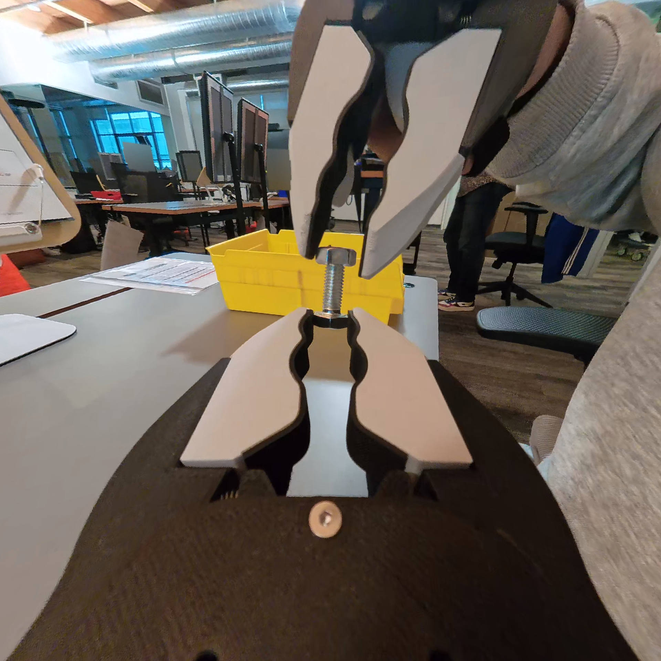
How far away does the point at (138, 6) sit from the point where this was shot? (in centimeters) about 425.2 cm
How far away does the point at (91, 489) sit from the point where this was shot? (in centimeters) about 19.3 cm
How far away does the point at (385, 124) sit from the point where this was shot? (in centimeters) about 15.2 cm
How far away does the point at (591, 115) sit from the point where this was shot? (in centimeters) about 18.0 cm
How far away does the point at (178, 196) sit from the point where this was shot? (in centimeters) about 382.4 cm
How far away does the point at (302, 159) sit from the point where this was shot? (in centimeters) about 12.0 cm
